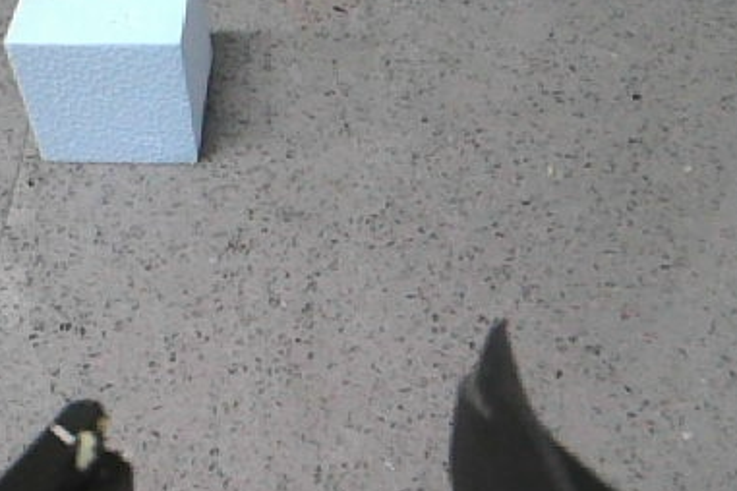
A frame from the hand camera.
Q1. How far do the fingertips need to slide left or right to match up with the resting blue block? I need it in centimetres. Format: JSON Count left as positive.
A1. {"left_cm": 5.7}

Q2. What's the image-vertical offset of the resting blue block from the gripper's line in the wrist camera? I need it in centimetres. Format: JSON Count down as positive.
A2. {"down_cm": -1.2}

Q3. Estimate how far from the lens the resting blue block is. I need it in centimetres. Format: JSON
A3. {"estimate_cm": 31.9}

